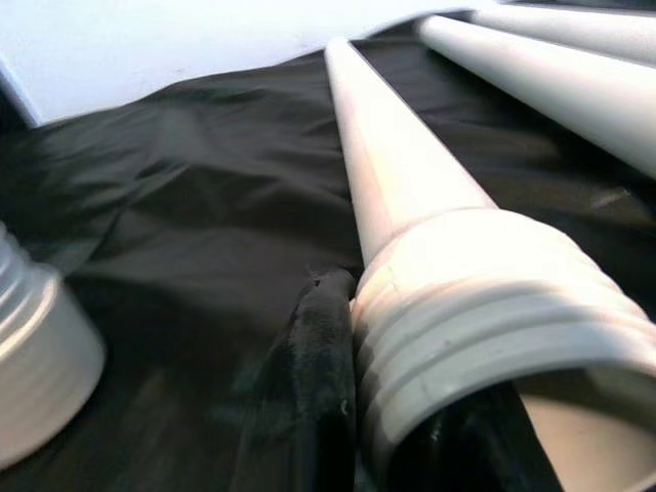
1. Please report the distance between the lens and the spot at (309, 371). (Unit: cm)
5.9 centimeters
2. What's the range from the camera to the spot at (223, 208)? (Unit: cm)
21.2 centimeters
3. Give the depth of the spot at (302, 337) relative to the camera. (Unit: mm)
65 millimeters
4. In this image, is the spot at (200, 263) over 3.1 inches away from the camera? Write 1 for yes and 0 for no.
1
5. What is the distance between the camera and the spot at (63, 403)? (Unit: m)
0.125 meters
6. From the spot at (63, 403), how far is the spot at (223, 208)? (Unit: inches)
4.4 inches
